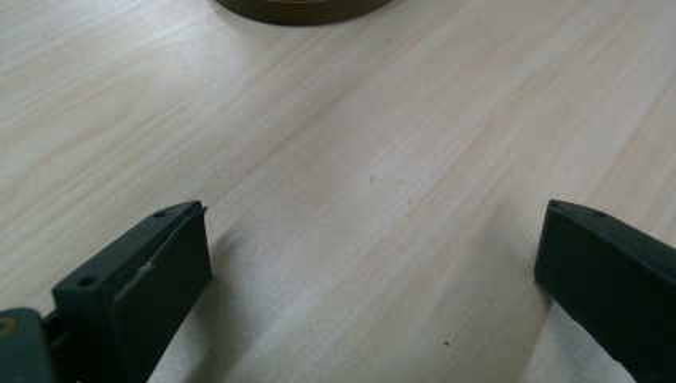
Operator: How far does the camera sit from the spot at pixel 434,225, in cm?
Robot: 10.5 centimetres.
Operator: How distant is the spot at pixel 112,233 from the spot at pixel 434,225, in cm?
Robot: 9.8 centimetres.
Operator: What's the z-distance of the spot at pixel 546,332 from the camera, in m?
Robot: 0.091 metres.
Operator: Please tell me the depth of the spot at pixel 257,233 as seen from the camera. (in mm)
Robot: 104 millimetres.
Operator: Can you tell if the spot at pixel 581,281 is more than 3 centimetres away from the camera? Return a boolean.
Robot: True
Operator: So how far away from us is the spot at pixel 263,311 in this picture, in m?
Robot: 0.094 metres.
